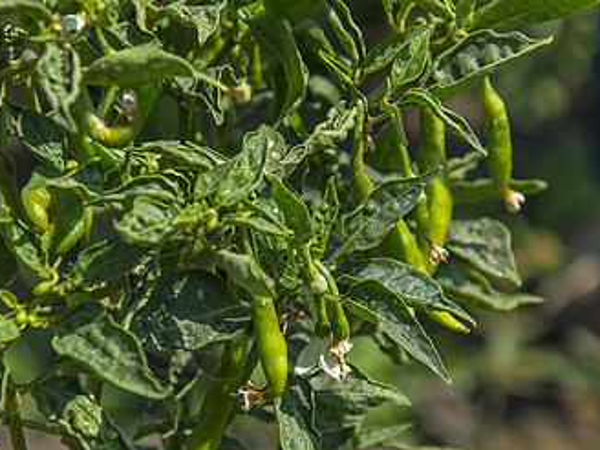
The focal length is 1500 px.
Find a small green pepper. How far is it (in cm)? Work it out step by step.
Location: (434, 191)
Opposite edges: (430, 110), (432, 273)
Apparent size = √((432 − 430)² + (273 − 110)²) = 163 px
Real size ≈ 5.8 cm
Distance = focal length × real size / apparent size = 1500 × 5.8 / 163 = 53.4 cm
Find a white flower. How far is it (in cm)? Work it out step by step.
Location: (324, 357)
Opposite edges: (297, 361), (350, 350)
Apparent size = √((350 − 297)² + (361 − 350)²) = 54 px
Real size ≈ 1.8 cm
Distance = focal length × real size / apparent size = 1500 × 1.8 / 54 = 50.0 cm
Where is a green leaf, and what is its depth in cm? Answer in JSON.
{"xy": [299, 445], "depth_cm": 49.3}
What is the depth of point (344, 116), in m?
0.498
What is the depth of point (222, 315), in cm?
48.0
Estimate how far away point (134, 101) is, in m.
0.505
